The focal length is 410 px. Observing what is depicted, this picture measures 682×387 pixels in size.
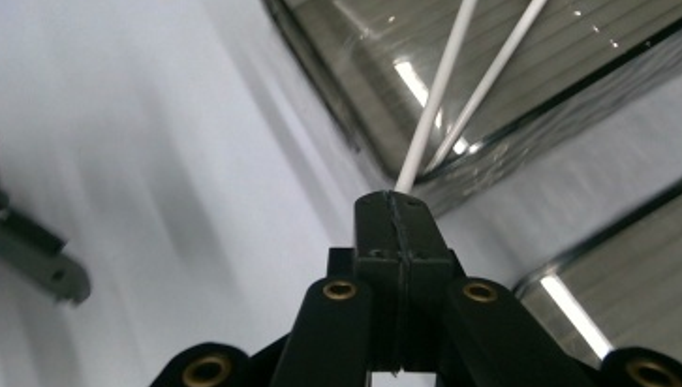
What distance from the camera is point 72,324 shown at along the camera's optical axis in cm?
20.4

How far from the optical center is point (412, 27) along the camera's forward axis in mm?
224

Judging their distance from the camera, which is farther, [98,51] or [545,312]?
[98,51]

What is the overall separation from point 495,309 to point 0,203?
0.158m

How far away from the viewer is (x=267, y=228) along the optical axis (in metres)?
0.202

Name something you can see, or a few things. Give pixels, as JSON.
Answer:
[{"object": "bin", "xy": [605, 53]}]

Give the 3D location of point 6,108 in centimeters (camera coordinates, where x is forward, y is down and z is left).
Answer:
(25.2, -5.3, 20.7)

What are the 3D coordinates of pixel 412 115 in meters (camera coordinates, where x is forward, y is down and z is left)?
(0.208, -0.040, -0.037)

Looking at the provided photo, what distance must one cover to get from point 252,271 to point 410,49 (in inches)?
5.59

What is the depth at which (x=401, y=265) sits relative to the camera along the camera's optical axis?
0.248 feet

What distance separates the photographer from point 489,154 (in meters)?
0.127

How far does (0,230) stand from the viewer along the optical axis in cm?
13.3

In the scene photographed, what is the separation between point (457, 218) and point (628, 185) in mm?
77

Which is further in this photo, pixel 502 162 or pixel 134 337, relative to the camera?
pixel 134 337

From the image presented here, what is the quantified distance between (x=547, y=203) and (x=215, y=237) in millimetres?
159

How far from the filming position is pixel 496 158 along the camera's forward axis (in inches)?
5.41

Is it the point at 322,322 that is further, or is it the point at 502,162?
the point at 502,162

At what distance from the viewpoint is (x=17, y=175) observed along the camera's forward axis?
0.771 feet
